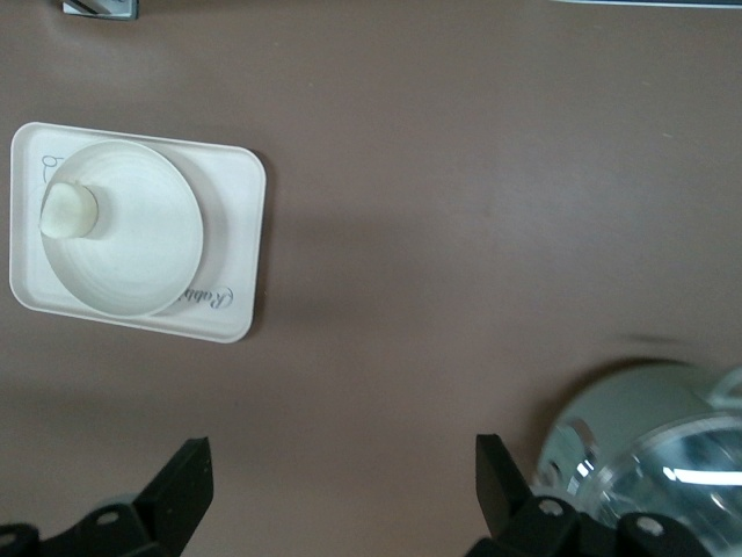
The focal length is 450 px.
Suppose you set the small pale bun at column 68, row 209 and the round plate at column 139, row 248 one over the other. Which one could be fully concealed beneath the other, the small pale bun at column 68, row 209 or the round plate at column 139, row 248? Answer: the small pale bun
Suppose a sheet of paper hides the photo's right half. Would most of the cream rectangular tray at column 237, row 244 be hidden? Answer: no
